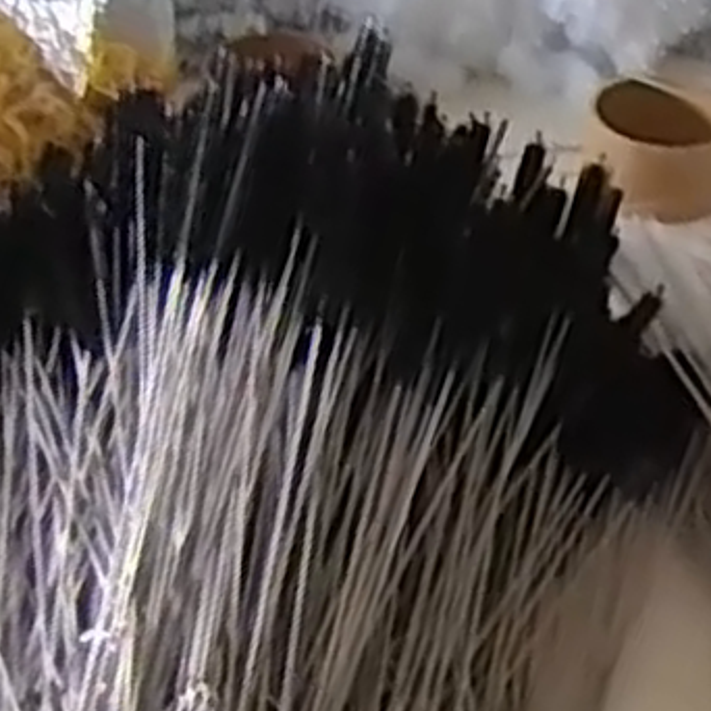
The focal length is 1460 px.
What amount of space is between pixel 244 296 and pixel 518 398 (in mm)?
116

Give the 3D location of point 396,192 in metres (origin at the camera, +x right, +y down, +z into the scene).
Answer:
(0.016, -0.064, 0.573)

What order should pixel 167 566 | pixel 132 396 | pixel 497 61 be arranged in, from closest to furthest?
pixel 167 566, pixel 132 396, pixel 497 61

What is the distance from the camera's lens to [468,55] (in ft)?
2.851

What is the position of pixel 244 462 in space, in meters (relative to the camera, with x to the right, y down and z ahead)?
(-0.038, 0.036, 0.502)

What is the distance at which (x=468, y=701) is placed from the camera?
505 mm

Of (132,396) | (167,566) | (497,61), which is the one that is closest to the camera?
(167,566)

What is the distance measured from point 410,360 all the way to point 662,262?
0.470 feet

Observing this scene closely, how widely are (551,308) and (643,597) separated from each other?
0.115 meters

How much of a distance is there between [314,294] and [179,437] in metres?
0.070

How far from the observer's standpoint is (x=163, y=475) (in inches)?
19.91

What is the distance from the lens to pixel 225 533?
48.8 centimetres

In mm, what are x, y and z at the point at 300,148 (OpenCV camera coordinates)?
(-21, -79, 552)

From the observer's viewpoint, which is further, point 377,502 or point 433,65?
point 433,65

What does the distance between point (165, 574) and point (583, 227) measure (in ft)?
0.779

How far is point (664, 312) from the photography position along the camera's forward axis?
0.615 metres

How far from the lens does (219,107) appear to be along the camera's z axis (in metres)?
0.569

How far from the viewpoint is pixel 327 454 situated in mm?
517

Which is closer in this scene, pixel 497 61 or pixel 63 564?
pixel 63 564

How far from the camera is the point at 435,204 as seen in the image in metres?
0.591

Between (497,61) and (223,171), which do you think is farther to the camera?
(497,61)

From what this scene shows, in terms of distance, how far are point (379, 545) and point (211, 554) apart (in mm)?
62

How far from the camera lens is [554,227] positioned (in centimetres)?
59.1
